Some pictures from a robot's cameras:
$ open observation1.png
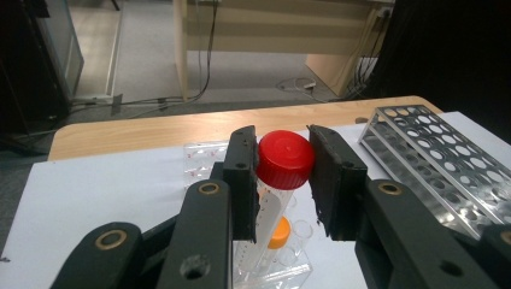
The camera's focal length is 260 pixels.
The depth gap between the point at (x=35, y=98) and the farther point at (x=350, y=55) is 0.64 metres.
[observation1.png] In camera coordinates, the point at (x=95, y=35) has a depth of 2.22 metres.
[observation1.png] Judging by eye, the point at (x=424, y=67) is 1.31 metres from the camera.
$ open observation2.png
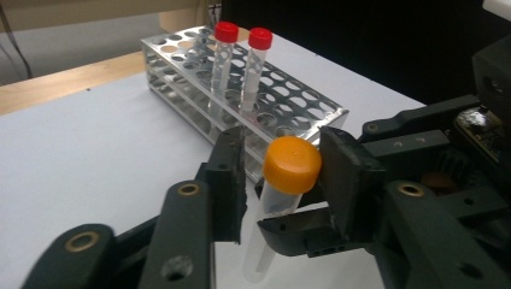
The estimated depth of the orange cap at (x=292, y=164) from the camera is 0.09 metres.
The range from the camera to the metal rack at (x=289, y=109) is 0.26 metres.
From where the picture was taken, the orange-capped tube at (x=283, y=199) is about 0.11 metres away.
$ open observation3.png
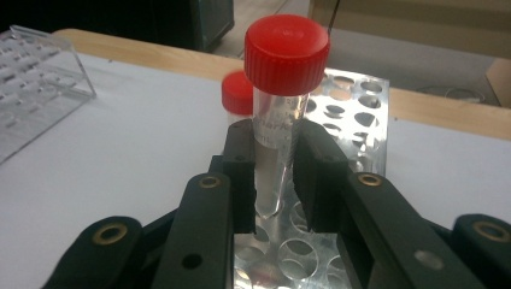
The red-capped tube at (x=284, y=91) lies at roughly 0.06 metres from the camera.
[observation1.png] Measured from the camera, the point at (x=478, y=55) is 1.07 metres away.
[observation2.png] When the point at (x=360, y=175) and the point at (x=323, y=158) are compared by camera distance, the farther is the point at (x=323, y=158).
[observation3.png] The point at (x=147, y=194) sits 0.23 metres from the camera.
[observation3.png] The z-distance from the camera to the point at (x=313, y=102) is 0.21 metres.
